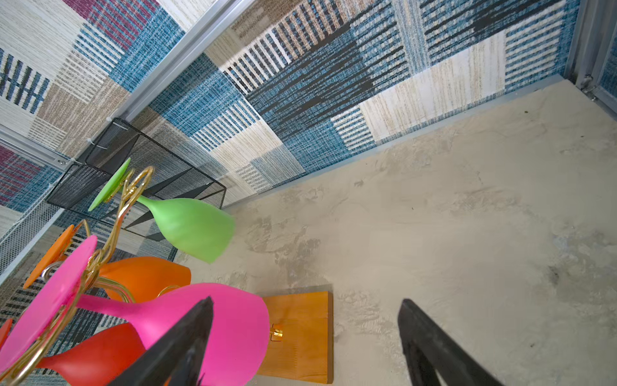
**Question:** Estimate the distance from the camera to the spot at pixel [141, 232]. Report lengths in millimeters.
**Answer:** 825

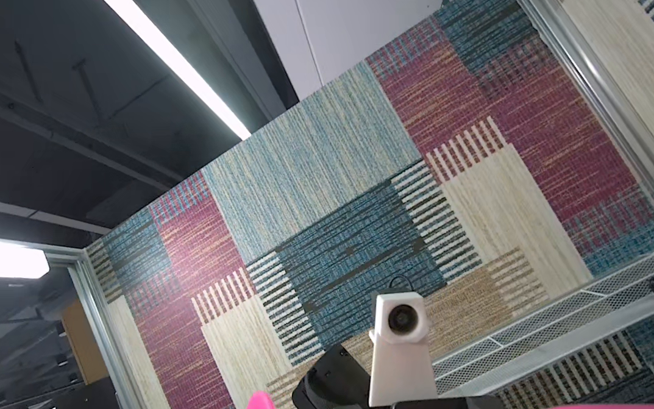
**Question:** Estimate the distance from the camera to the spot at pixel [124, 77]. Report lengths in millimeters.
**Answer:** 3049

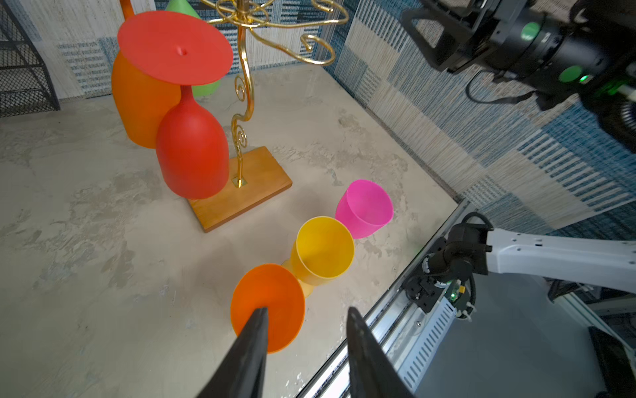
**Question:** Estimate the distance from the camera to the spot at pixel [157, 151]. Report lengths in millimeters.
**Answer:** 243

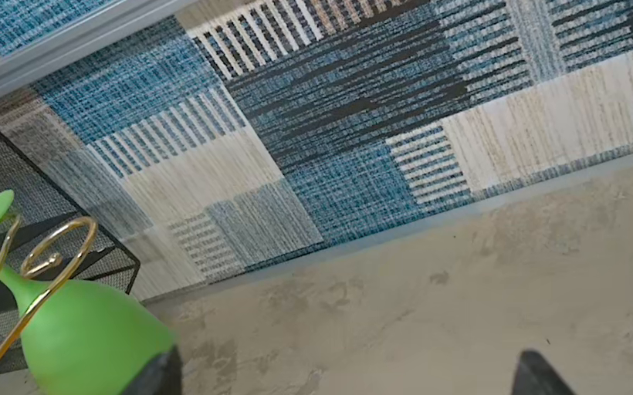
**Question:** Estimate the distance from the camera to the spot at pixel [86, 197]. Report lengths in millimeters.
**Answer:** 749

